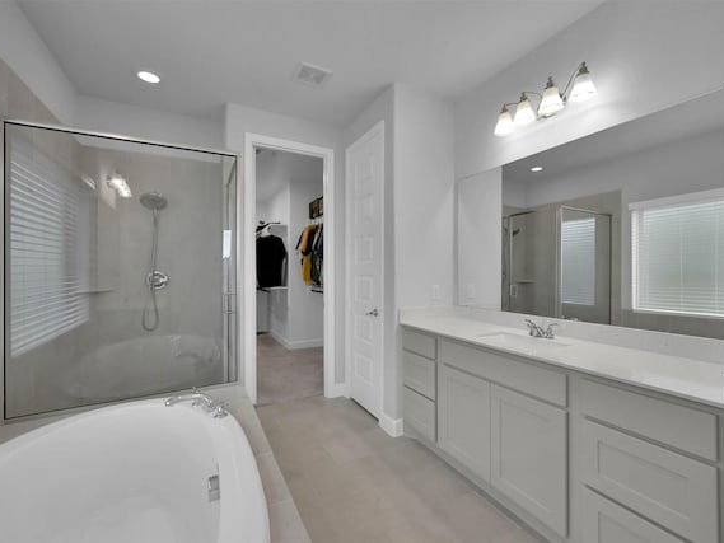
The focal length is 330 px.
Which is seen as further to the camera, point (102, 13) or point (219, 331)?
point (219, 331)

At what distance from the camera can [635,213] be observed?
150 centimetres

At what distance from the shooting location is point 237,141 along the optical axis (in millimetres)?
2680

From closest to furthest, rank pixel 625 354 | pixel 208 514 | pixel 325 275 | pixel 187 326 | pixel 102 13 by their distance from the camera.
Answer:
1. pixel 208 514
2. pixel 625 354
3. pixel 102 13
4. pixel 187 326
5. pixel 325 275

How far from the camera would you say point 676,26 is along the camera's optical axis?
1.34 meters

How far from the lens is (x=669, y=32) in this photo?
135 centimetres

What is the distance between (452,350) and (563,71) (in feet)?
5.53

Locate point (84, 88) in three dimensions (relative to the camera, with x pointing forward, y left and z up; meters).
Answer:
(2.50, 2.05, 1.36)

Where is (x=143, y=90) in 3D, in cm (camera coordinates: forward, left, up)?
(254, 165, 137)

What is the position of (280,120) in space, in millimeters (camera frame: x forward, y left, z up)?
(2848, 697, 1307)

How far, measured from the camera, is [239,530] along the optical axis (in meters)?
0.86

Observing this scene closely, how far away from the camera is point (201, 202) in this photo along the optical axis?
234 centimetres

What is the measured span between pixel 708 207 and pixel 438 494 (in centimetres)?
180

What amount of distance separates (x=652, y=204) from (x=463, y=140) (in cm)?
135

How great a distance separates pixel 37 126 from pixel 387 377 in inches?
99.5

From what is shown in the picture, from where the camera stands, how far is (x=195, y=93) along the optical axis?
2.55 meters

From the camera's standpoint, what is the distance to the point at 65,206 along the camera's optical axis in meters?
1.93

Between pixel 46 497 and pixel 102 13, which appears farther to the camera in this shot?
pixel 102 13

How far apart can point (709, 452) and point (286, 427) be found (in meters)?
2.28

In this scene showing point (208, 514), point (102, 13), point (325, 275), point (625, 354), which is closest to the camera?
point (208, 514)

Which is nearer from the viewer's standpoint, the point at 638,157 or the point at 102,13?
the point at 638,157

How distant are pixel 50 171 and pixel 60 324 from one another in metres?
0.86

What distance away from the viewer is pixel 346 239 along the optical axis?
3006 millimetres
